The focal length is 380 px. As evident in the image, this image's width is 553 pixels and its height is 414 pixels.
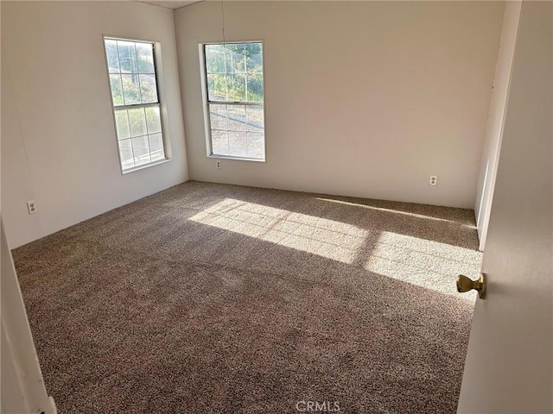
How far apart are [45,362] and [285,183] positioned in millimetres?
3515

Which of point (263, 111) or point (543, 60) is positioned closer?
point (543, 60)

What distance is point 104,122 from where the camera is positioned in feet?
13.6

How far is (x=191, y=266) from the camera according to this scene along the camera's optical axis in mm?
3059

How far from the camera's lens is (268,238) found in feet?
11.7

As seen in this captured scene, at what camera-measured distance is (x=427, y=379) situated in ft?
6.24

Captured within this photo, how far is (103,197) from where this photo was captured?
4266 millimetres

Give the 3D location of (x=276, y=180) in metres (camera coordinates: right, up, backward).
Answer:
(0.01, 0.35, -5.11)

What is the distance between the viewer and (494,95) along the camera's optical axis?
11.7 feet

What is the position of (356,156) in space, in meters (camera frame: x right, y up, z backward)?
(0.95, 0.60, -4.57)

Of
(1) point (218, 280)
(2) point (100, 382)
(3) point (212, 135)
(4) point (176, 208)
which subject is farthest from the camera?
(3) point (212, 135)

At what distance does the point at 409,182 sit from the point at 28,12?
4.06 meters

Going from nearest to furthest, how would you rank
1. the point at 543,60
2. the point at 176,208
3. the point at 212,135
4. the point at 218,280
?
1. the point at 543,60
2. the point at 218,280
3. the point at 176,208
4. the point at 212,135

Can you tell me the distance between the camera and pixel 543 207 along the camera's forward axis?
0.65m

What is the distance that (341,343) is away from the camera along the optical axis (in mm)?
2158

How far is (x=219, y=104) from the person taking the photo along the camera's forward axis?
5133 mm

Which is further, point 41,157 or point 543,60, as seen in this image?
point 41,157

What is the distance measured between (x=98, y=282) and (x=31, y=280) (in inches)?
20.1

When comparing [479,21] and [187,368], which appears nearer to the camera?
[187,368]

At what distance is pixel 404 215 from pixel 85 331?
318 cm

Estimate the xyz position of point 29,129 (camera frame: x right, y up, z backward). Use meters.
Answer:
(-2.19, 0.69, -3.41)

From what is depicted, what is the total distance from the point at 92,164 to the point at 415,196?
3600 mm

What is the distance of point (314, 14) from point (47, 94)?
2841 mm
